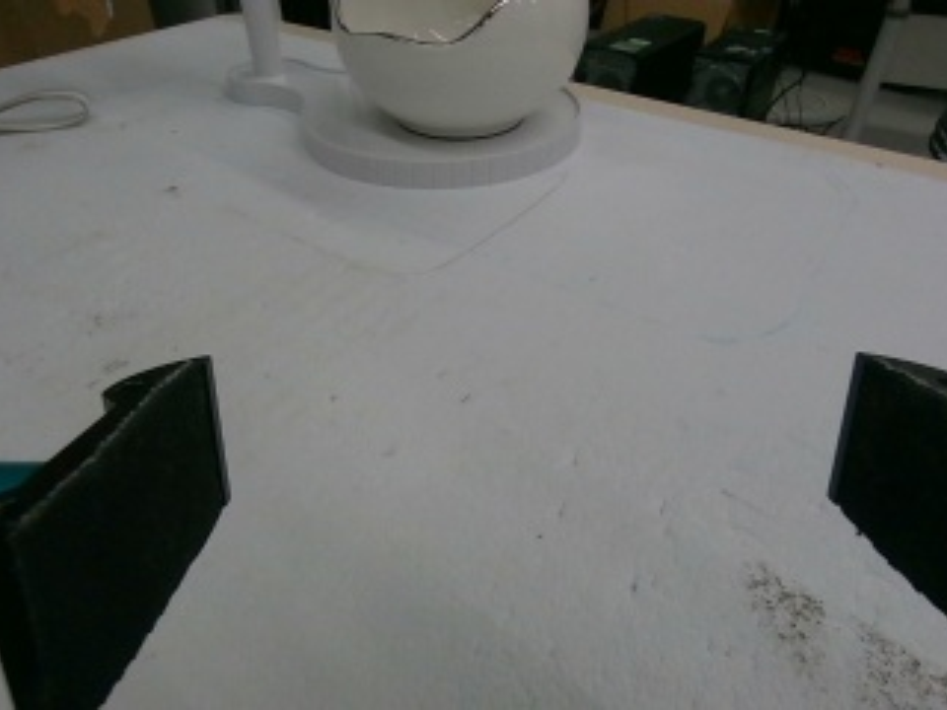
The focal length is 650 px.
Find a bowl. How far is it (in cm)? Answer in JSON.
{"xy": [457, 63], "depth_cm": 29.8}
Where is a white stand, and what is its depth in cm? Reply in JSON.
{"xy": [359, 143], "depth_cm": 35.0}
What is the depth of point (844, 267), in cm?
27.3
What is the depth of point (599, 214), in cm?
31.3
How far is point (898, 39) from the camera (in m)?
1.449
